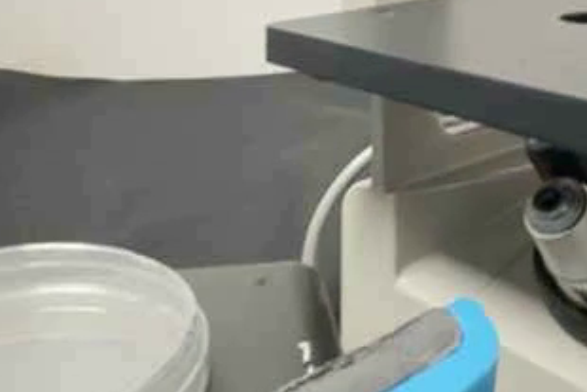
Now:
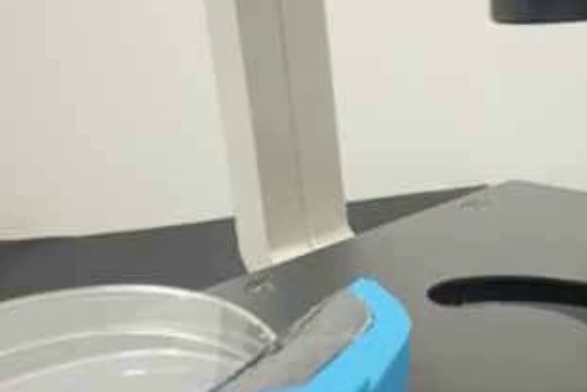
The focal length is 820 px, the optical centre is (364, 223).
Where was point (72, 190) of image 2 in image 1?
[124, 33]
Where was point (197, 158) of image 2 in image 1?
[251, 8]
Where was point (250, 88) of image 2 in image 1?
out of view
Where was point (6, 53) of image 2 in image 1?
out of view
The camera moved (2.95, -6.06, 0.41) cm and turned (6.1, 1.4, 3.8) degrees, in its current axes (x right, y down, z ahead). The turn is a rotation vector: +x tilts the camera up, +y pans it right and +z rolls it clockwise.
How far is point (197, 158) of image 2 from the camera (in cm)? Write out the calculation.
Same point in image 1: (251, 8)
Lens distortion: small
Corrected for the turn = (251, 8) rotated by (-6.1, -1.4, -3.8) degrees = (222, 107)
Parallax in y = 107 - 158 = -51 px
Pixels from centre = 107 - 223 = -116 px
Depth = (focal length × move down - pixels from centre × move ahead) / parallax = (820 × (-6.06) - (-116) × 0.41) / (-51) = (-4969.2 - (-47.56)) / (-51) = -4921.64 / (-51) = 96.5 cm
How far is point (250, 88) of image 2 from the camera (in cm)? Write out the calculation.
Same point in image 1: out of view, so can't triangulate
Depth by eye ≈ 30.5 cm
